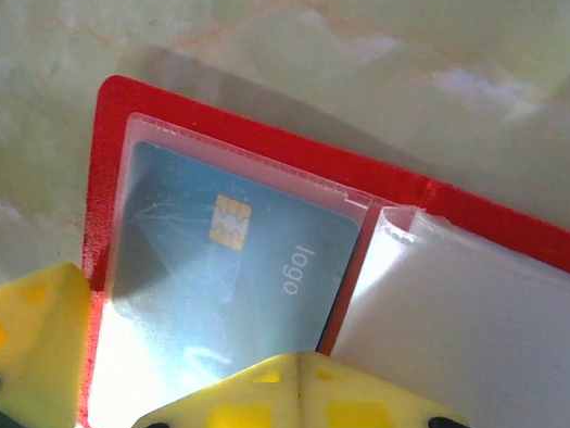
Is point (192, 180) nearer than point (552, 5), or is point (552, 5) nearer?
point (552, 5)

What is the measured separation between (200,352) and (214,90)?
63 mm

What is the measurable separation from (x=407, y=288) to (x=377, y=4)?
5.3 centimetres

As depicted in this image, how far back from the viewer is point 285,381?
7.7 cm

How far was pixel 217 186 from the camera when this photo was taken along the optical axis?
91 millimetres

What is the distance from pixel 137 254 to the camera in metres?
0.105

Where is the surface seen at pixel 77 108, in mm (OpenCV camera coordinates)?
(-60, -31, 121)

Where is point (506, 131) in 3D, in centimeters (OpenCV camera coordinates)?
(3.9, -1.4, 7.3)

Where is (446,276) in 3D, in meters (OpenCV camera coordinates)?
(0.028, 0.011, 0.073)

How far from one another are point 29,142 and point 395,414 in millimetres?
132

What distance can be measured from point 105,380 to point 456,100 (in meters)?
0.117

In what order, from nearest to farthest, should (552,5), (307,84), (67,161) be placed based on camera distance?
(552,5)
(307,84)
(67,161)

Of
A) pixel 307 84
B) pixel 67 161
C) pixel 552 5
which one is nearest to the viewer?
pixel 552 5

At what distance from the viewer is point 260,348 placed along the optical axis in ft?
0.316

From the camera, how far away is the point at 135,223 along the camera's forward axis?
10.3cm

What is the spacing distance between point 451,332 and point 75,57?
11.8 centimetres

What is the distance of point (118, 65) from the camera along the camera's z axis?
0.111 m

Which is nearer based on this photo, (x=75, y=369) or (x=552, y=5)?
(x=552, y=5)

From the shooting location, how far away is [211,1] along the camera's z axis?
0.310ft

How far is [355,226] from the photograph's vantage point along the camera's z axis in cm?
8.1

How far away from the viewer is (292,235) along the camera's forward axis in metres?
0.086

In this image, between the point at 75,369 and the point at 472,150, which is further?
the point at 75,369

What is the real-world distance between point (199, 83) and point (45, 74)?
0.190 feet
